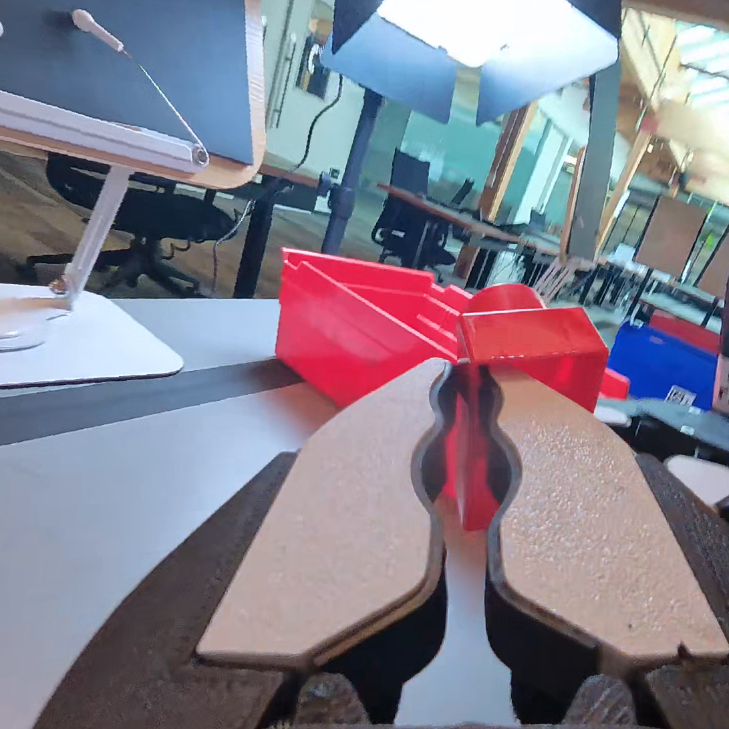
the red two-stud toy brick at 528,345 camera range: 12 cm
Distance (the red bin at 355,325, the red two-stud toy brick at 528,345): 34 cm
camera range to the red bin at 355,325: 45 cm
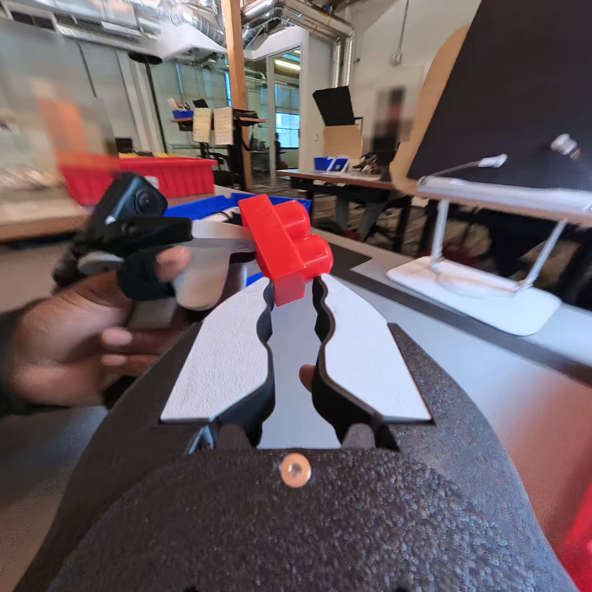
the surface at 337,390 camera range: 7 cm
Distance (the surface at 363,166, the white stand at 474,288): 205 cm
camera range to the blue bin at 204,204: 53 cm
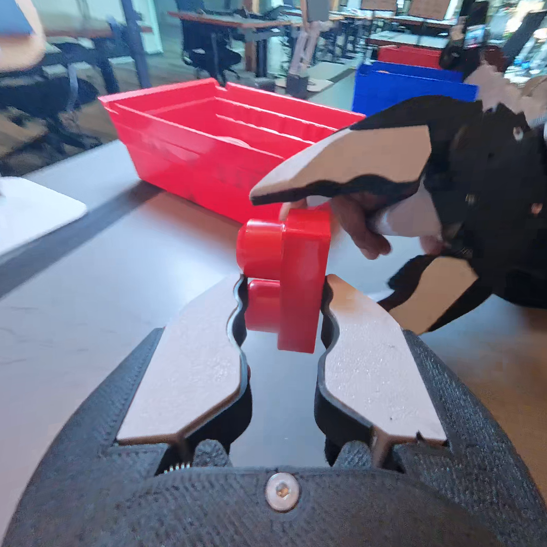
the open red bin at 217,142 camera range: 31 cm
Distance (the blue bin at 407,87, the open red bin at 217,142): 62 cm
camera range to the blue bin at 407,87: 70 cm
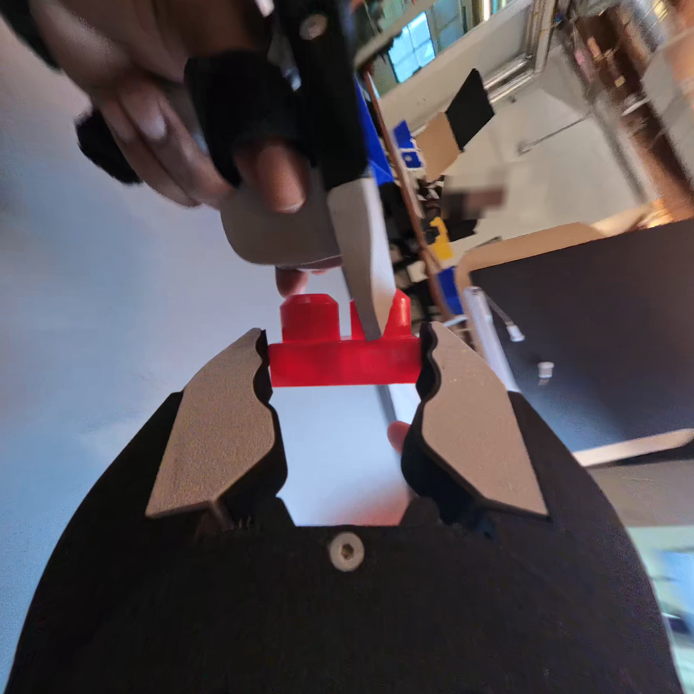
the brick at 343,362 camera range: 12 cm
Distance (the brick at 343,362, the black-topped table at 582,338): 45 cm
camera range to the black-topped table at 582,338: 42 cm
